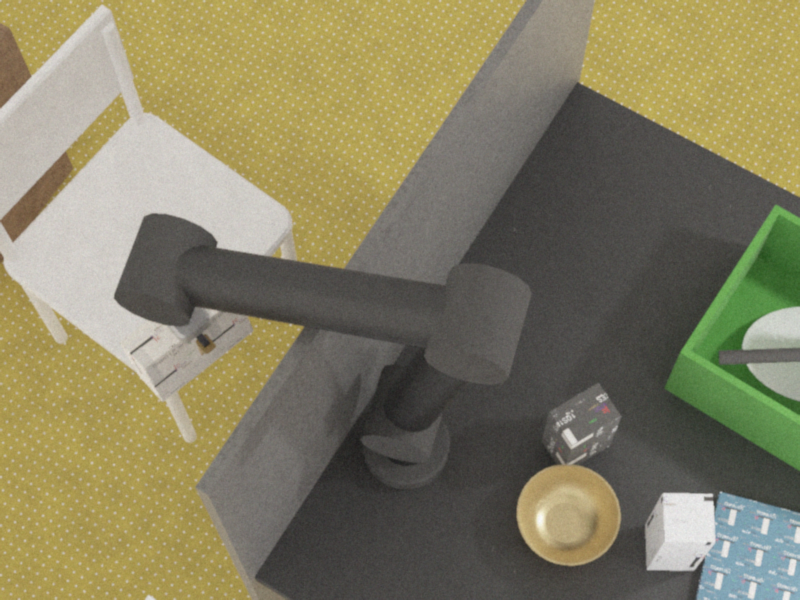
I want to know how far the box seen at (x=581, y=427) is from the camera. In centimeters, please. 237 centimeters
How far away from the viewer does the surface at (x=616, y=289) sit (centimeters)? 263 centimeters
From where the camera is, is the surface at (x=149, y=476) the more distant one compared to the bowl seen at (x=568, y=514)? yes
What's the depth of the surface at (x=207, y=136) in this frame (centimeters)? 371 centimeters
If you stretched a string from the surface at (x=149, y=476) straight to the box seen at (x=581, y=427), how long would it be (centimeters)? 133 centimeters
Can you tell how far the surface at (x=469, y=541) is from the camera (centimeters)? 247 centimeters
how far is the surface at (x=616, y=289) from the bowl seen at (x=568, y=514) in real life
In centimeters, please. 40 centimeters
